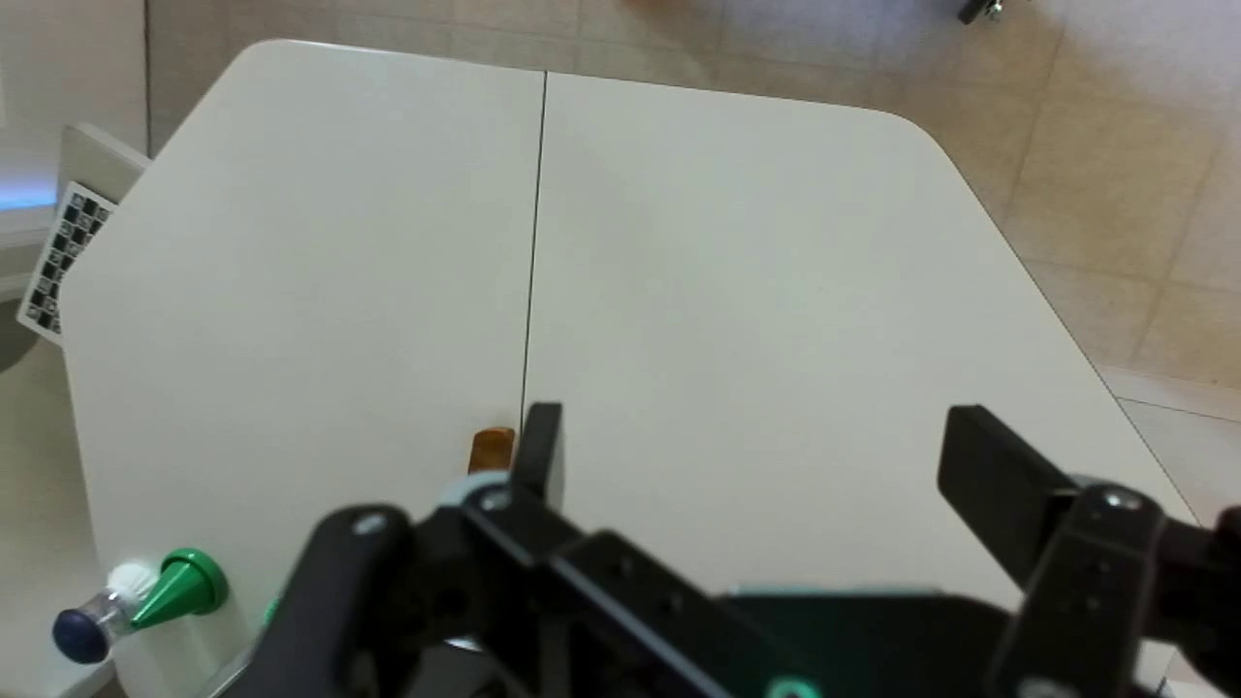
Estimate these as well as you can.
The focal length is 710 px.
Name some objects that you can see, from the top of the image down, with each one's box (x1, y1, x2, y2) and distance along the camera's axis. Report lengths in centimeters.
- checkerboard calibration board: [17, 182, 115, 344], 87.9 cm
- green plastic cone: [131, 549, 227, 629], 66.1 cm
- clear bottle: [51, 565, 153, 664], 64.7 cm

